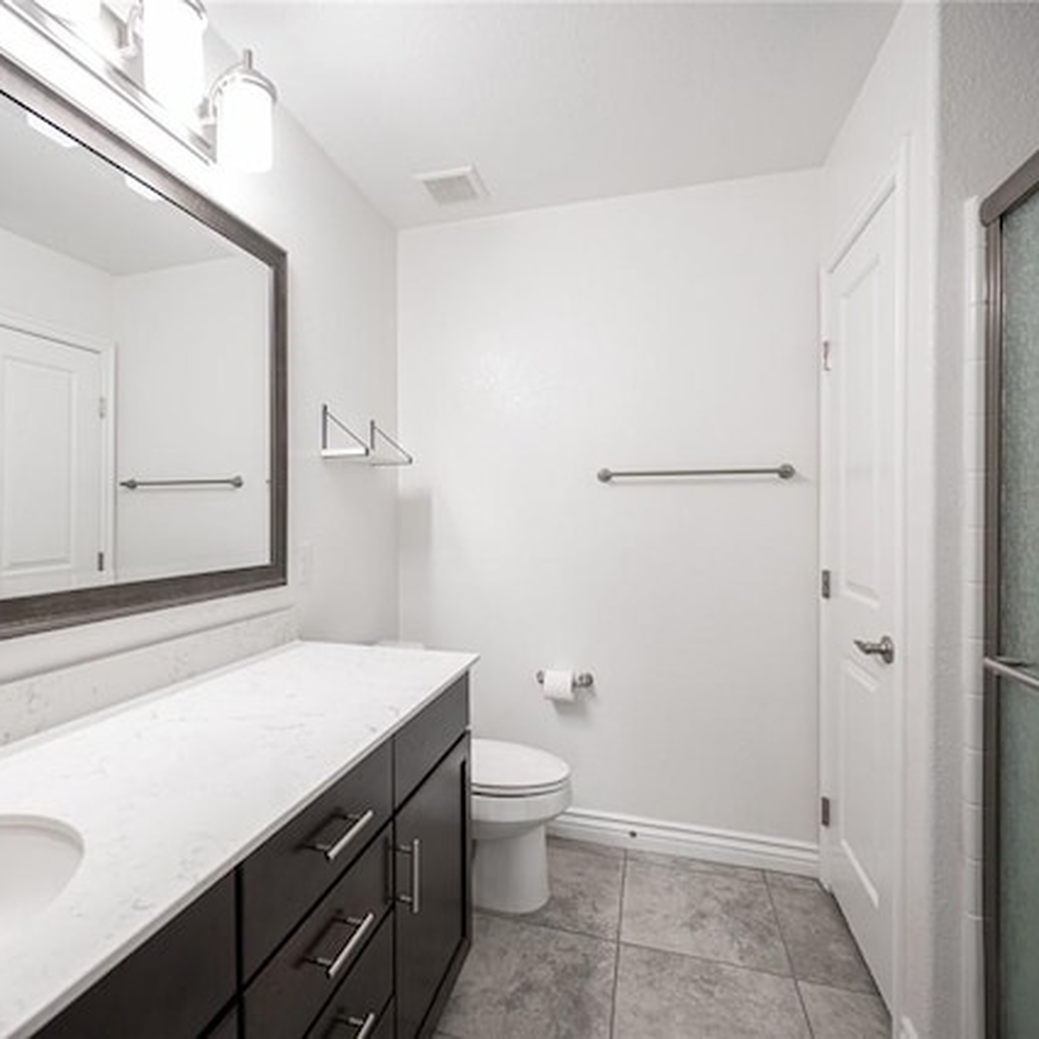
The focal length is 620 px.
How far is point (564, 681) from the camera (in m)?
2.250
